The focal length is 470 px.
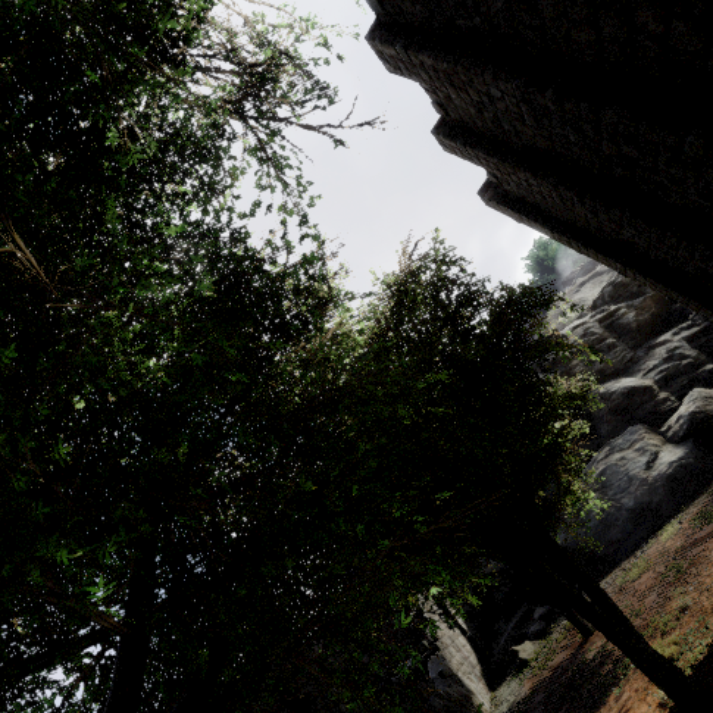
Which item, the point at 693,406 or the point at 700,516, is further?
the point at 693,406

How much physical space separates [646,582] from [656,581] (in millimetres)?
715

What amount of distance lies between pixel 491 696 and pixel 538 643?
282 cm

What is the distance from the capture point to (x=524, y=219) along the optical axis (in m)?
18.2

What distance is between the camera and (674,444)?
72.2 ft

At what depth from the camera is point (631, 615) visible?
1504cm

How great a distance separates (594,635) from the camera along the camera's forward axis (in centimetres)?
1622

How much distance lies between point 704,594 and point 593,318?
20804mm

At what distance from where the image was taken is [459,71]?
9581mm

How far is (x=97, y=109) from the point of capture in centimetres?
228

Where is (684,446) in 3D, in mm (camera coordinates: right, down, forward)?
(13588, 3755, 21239)

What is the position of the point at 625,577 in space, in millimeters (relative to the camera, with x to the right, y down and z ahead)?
(9872, 8206, 18613)

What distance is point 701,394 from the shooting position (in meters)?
22.3

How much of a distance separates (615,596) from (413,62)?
18.5 meters

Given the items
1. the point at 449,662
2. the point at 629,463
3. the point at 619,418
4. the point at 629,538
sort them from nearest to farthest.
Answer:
the point at 449,662 < the point at 629,538 < the point at 629,463 < the point at 619,418

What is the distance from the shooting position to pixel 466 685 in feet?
62.1

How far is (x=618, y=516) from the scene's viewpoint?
2187 cm

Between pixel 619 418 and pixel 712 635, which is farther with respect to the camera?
pixel 619 418

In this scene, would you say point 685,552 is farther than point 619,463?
No

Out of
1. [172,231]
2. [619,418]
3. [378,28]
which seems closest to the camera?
[172,231]

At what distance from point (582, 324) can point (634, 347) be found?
3197 millimetres

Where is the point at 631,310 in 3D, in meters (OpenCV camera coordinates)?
(15.98, -2.71, 29.53)

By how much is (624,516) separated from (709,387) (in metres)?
8.08
